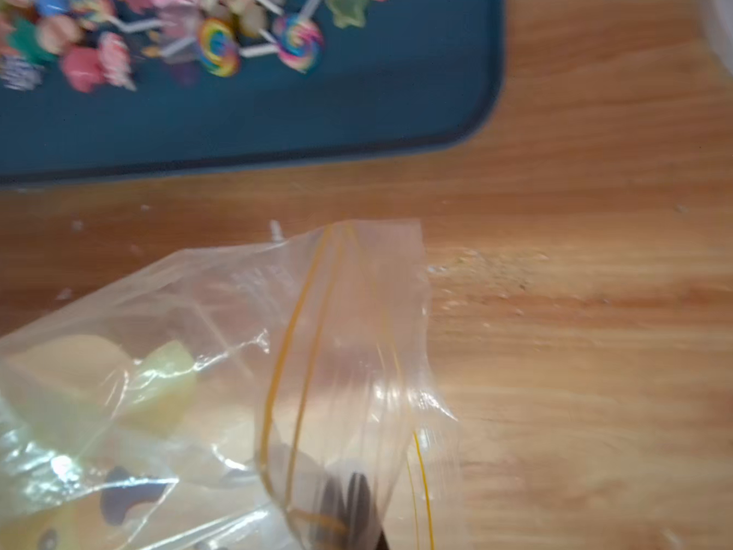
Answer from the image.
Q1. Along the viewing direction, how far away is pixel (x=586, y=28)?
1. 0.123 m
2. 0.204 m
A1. 2. 0.204 m

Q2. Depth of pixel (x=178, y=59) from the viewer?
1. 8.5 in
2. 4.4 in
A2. 1. 8.5 in

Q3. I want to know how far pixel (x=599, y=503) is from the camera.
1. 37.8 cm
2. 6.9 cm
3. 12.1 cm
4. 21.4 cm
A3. 4. 21.4 cm

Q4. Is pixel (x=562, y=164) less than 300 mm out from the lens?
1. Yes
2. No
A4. 1. Yes

